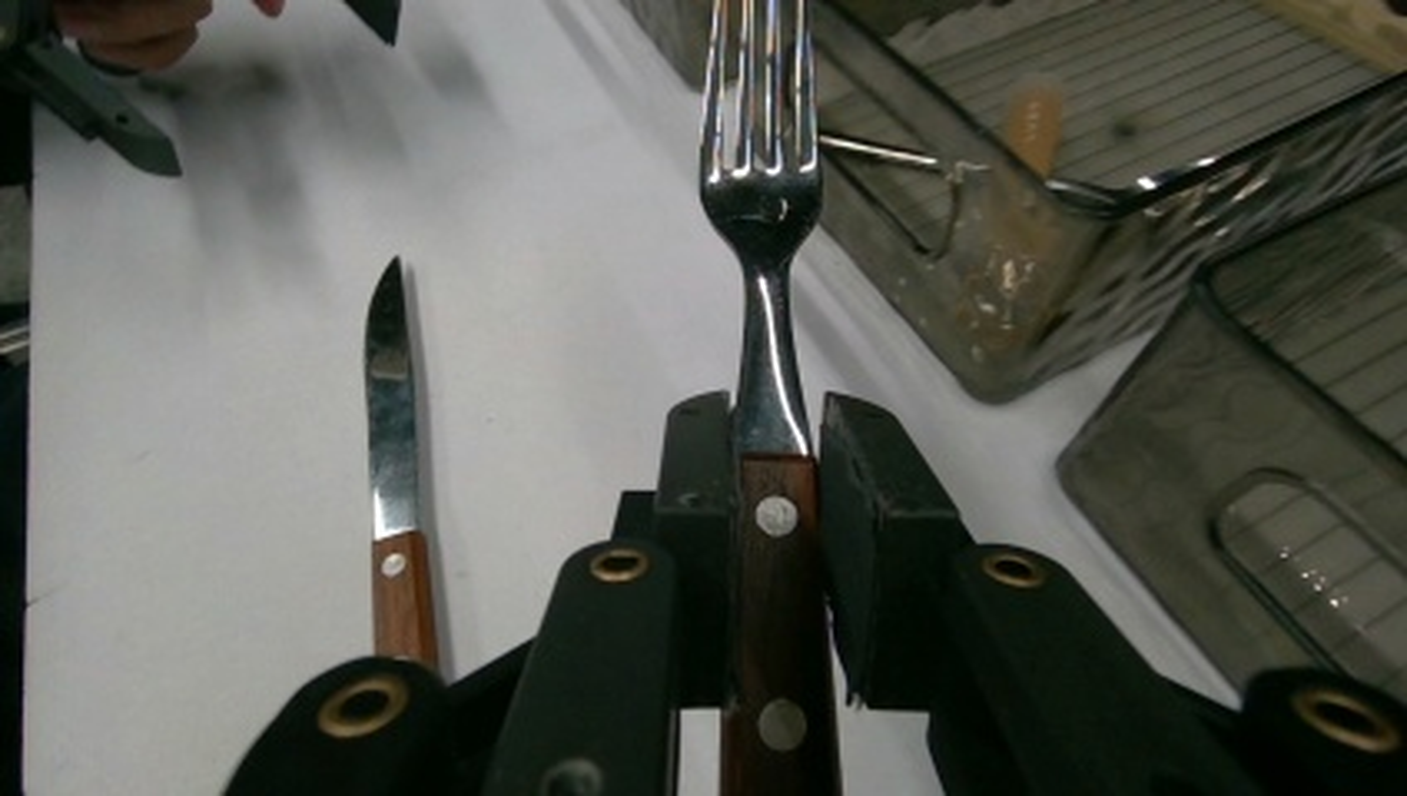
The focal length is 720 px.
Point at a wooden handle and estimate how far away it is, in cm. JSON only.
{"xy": [403, 598], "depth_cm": 17.9}
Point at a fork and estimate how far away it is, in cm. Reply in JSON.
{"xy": [758, 187], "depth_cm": 11.1}
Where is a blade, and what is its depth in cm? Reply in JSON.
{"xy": [389, 336], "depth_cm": 23.4}
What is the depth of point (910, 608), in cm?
7.1
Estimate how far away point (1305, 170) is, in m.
0.180
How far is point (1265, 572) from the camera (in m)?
0.150
